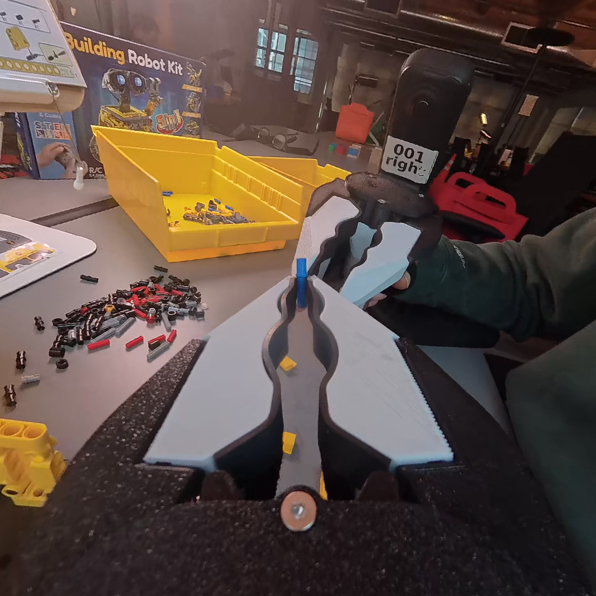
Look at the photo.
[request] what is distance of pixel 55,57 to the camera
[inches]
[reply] Pixel 55,57 sits about 13.2 in away.
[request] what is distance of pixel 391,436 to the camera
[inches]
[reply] Pixel 391,436 sits about 2.6 in away.
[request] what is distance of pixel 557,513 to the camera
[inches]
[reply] Pixel 557,513 sits about 7.7 in away.
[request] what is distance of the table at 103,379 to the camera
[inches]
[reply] The table at 103,379 sits about 9.6 in away.
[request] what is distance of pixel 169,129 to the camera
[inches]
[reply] Pixel 169,129 sits about 26.3 in away.
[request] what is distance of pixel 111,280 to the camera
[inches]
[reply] Pixel 111,280 sits about 14.0 in away.
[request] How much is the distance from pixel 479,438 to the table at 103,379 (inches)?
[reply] About 10.3 in, straight-line.
